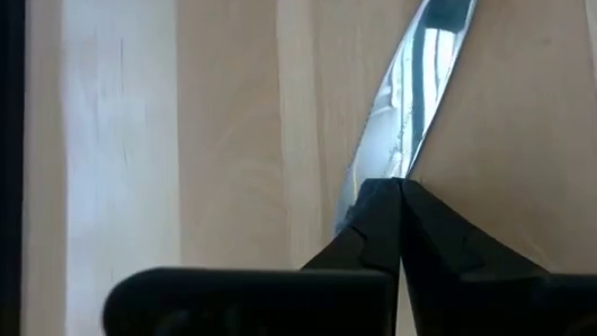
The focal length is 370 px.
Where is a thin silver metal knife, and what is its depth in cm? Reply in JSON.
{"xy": [408, 99], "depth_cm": 8.7}
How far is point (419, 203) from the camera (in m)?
0.086
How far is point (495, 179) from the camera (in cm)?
8.0
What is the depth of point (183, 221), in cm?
10.9
